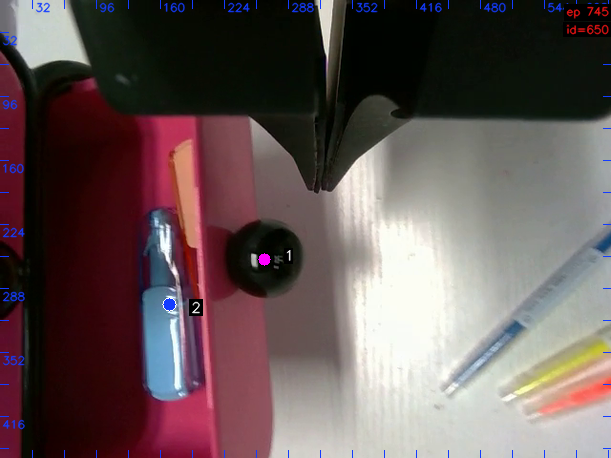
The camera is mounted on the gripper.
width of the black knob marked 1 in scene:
29 mm
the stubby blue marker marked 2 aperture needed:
24 mm
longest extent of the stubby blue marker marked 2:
84 mm
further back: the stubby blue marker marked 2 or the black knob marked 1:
the stubby blue marker
